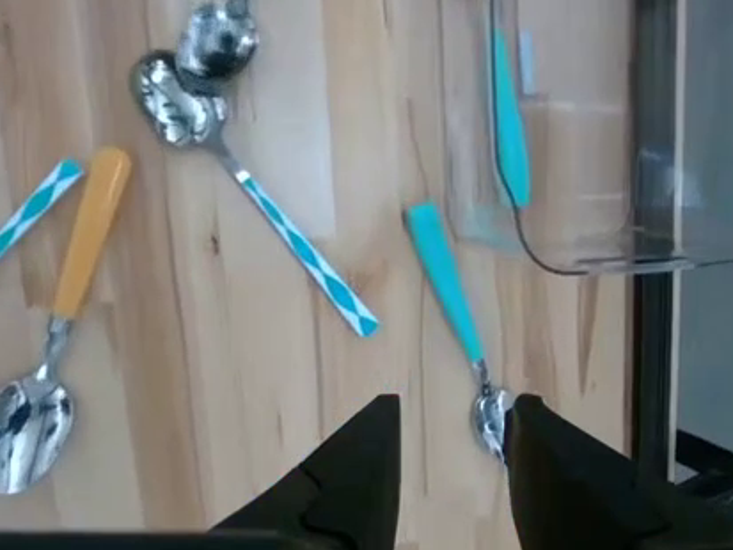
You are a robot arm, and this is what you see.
[request] left or right: which way should the teal-and-white patterned handle at (64,176) move to be centred horizontally in the shot?
A. left
B. right
[reply] B
[request] Please indicate whether the robot's gripper is to the left or right of the orange handle at (109,178) in the image.
A. right
B. left
[reply] A
[request] Moving the teal-and-white patterned handle at (64,176) toward the slanting teal handle at (423,219): is that a move to the left or to the right in this view?
A. right
B. left
[reply] A
